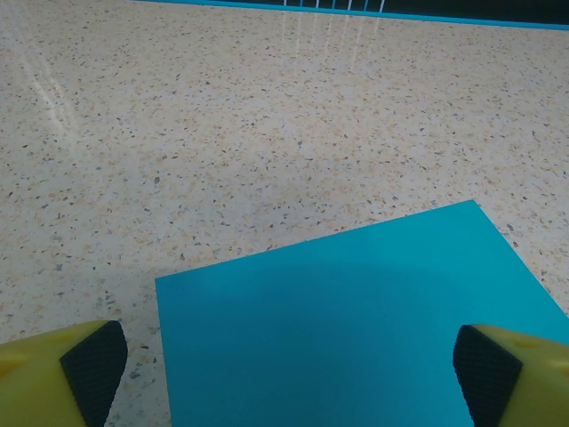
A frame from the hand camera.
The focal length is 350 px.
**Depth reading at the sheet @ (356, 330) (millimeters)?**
160

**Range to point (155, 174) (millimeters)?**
213

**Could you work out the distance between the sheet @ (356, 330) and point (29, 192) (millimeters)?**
197

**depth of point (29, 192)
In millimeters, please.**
200

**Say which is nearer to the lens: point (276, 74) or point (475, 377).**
point (475, 377)

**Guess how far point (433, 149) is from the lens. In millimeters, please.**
240

